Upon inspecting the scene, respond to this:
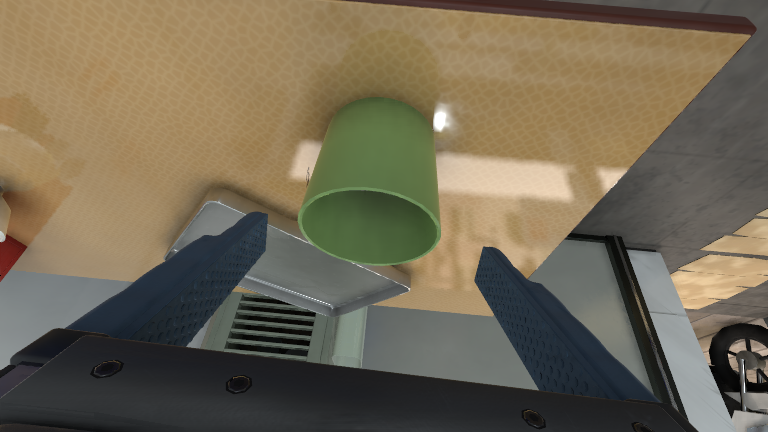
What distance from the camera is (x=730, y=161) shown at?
1222 millimetres

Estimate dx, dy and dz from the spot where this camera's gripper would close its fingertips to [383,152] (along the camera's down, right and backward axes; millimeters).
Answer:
(-64, 5, -33)

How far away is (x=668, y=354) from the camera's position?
142.5cm

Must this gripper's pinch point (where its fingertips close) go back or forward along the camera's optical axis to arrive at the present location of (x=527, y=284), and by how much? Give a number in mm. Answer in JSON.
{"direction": "back", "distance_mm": 47}

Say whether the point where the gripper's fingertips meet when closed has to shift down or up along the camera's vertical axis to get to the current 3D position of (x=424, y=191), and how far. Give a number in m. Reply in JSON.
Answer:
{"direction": "up", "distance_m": 0.037}

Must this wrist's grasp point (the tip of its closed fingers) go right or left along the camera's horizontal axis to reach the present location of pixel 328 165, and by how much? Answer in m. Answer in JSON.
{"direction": "left", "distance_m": 0.034}

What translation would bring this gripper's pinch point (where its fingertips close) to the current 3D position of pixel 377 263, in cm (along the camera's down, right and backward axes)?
(2.3, 0.0, -9.9)

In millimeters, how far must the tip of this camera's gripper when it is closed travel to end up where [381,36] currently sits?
149

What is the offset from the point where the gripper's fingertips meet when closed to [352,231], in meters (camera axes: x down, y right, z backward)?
(-0.005, -0.024, -0.112)

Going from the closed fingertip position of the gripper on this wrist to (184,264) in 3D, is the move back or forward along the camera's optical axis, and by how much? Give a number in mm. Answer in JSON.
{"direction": "back", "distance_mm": 82}

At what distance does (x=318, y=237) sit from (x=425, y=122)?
5.24 inches

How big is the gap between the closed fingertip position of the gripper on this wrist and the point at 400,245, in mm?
104

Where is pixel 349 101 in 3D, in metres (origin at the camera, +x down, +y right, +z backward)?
(-0.096, -0.029, -0.286)

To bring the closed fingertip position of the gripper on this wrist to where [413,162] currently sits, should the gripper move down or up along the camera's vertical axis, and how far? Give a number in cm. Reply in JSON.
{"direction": "up", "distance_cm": 5.8}

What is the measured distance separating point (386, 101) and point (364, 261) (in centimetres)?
13.8

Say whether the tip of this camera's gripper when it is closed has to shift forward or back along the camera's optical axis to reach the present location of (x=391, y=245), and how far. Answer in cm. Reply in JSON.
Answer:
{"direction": "forward", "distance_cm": 10.6}

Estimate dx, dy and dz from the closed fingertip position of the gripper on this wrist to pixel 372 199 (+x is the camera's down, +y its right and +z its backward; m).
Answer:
(-0.036, -0.006, -0.136)

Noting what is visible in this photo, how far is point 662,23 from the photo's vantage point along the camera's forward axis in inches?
8.64

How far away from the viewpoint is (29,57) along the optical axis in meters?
0.278

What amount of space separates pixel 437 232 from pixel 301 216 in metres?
0.102
